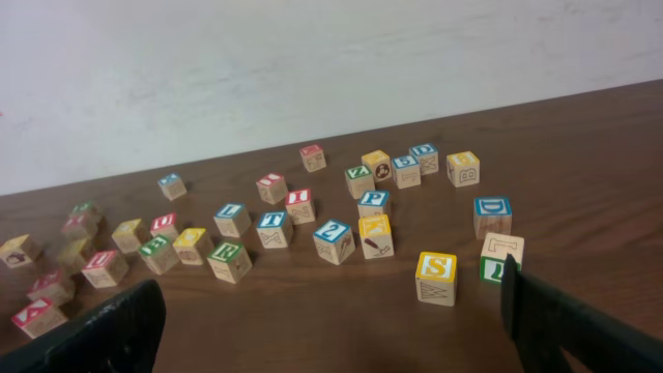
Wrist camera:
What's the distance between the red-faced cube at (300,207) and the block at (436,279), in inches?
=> ~7.4 inches.
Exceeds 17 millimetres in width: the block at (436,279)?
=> Yes.
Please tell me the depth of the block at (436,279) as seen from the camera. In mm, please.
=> ~266 millimetres.
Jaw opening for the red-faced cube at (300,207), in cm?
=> ~3.1 centimetres.
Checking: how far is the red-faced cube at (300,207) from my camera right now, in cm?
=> ~40.4 centimetres.
